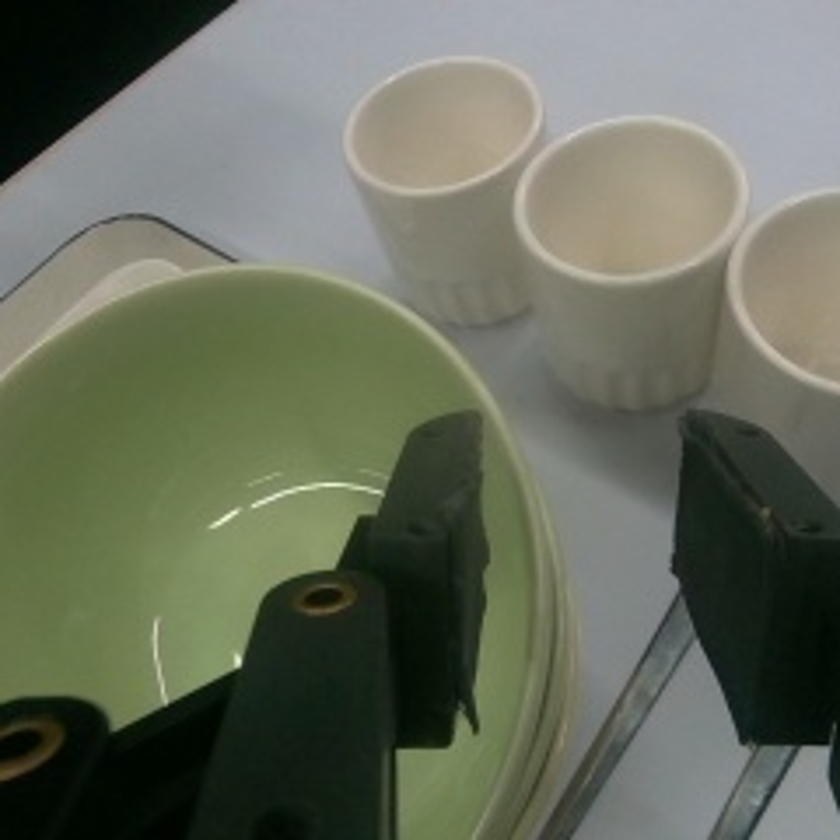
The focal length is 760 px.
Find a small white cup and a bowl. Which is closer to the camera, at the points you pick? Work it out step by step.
Small white cup: pixel (446, 131), depth ≈ 25.4 cm
Bowl: pixel (155, 474), depth ≈ 17.1 cm
Compare the depths: 17.1 < 25.4
Closer: bowl
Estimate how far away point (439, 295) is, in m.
0.261
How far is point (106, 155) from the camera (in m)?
0.365
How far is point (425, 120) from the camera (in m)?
0.252
